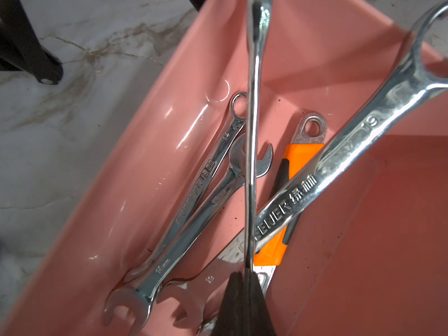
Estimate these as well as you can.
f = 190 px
[request] Along the approach direction, how far must the gripper still advance to reach the orange-handled wrench at x=305, y=145? (Unit: cm) Format: JSON
[reply] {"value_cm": 7.5}
[request] Tell me how to nudge the arm so it's aiming right at the orange-handled wrench at x=305, y=145. (Unit: cm) Format: JSON Count right and down as positive.
[reply] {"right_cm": 4.7, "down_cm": -4.2}
